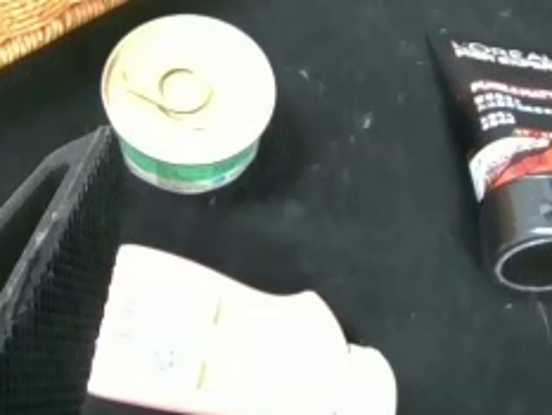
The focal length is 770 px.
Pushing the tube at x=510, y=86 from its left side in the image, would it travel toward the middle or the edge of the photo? The edge
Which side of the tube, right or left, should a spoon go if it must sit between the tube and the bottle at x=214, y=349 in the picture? Left
